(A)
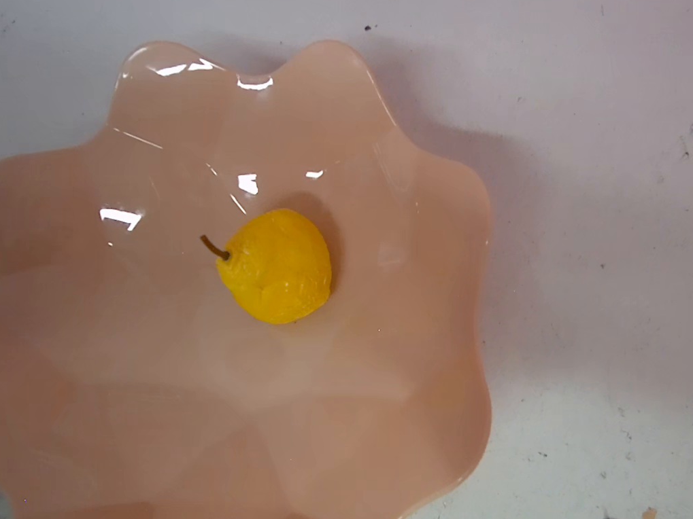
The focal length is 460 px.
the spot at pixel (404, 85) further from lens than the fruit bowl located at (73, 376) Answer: yes
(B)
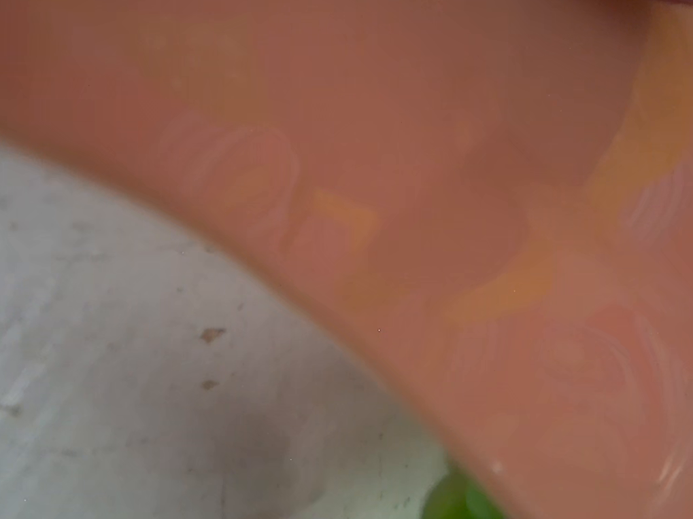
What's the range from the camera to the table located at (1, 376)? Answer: Approximately 7.8 centimeters.
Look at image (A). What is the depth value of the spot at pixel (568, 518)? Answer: I'd estimate 20.3 centimeters.
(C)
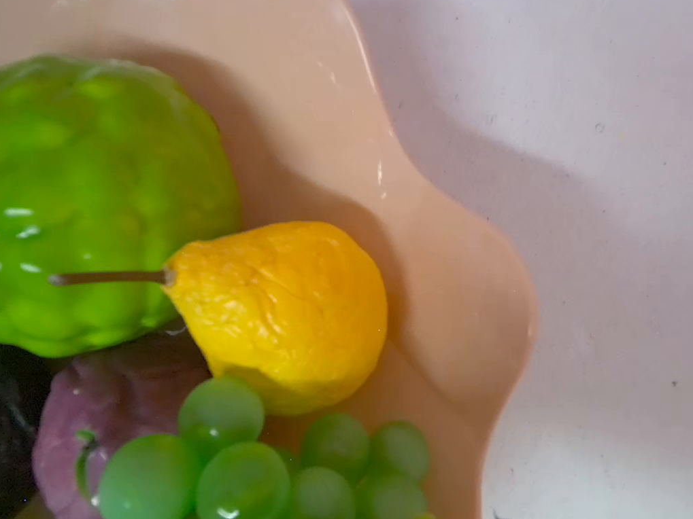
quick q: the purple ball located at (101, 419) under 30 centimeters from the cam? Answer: yes
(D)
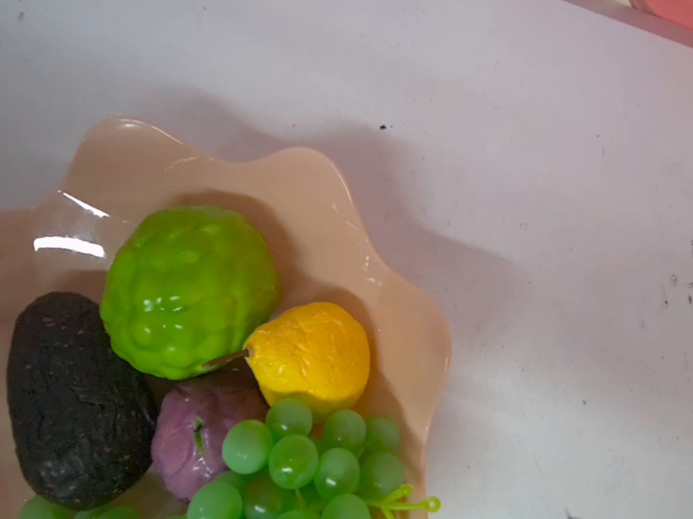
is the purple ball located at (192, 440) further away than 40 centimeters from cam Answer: no
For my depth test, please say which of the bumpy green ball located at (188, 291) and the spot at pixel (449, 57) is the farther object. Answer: Probably the spot at pixel (449, 57).
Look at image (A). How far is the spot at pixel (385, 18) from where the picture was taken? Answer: 30.9 centimeters or so.
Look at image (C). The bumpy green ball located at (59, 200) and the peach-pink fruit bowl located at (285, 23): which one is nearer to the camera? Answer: The bumpy green ball is nearer the lens.
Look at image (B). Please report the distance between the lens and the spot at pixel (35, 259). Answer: It's about 7.6 centimeters away.
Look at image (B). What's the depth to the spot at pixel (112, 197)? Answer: That's 7.8 centimeters.
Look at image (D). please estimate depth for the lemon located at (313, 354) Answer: Looks like 19.8 centimeters.
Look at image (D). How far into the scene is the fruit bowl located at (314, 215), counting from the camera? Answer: Around 23.8 centimeters.
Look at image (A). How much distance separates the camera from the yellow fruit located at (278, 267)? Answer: Close to 22.5 centimeters.
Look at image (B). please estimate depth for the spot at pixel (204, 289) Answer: Its depth is about 8.6 centimeters.
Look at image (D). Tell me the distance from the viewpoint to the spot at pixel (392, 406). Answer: That's 21.2 centimeters.
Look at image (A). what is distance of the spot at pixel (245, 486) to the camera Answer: Roughly 22.4 centimeters from the viewpoint.
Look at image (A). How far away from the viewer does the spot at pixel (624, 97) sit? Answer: About 25.7 centimeters.
